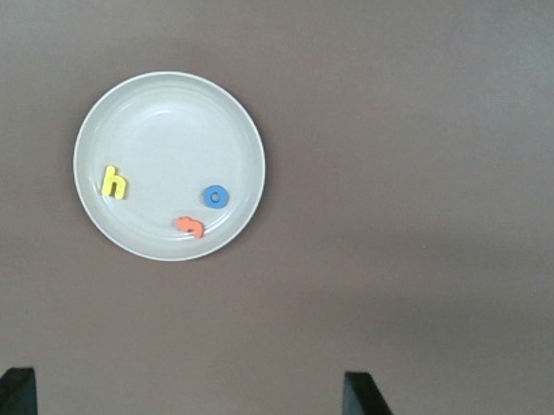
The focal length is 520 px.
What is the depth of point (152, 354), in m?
0.608
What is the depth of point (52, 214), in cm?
58.1
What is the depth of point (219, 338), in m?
0.600
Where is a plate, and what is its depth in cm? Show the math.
Pixel: (169, 153)
Opposite edges: (74, 166), (264, 166)
Size in the image = 264 − 74 = 190 px
Real size ≈ 19.8 cm
Depth = focal length × real size ÷ size in the image = 520 × 19.8 ÷ 190 = 54.2 cm
